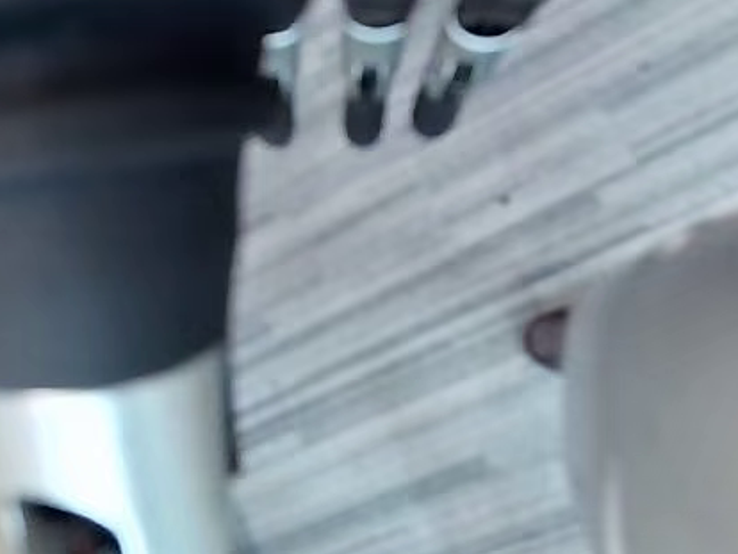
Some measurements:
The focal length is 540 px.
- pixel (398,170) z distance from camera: 64.9 centimetres.
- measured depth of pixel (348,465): 60.9 centimetres.
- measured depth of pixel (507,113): 63.0 centimetres.
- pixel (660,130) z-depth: 59.4 centimetres.
